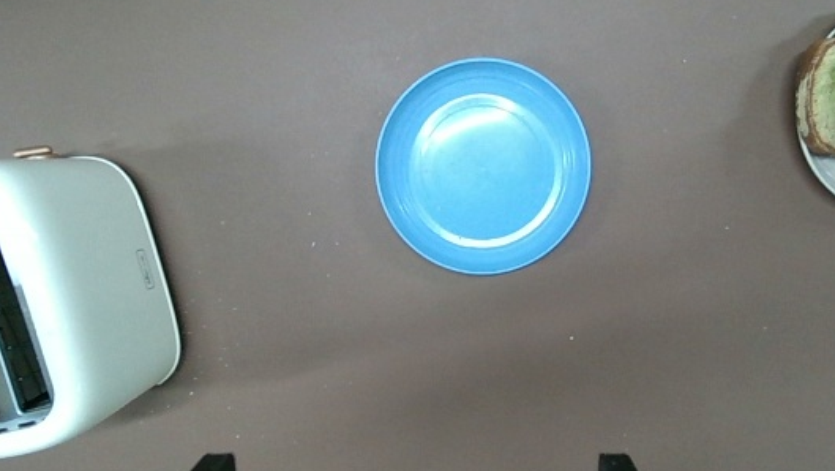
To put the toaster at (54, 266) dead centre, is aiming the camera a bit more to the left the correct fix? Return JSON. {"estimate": "yes"}
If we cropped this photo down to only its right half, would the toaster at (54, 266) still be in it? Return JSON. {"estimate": "no"}
